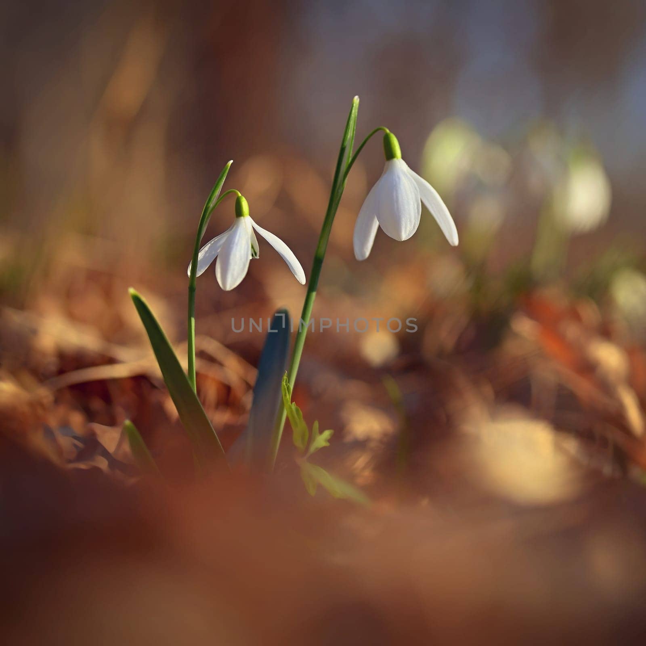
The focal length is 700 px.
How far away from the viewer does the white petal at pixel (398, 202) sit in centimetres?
Close to 17.0 cm.
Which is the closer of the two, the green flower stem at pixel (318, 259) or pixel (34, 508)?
Pixel (34, 508), it seems.
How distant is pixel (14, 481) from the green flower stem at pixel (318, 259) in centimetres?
Estimated: 8.9 cm.
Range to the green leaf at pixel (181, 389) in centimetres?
Roughly 17.4 cm.
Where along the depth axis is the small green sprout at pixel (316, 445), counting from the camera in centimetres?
About 17.4 cm.
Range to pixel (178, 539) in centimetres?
Roughly 14.4 cm.
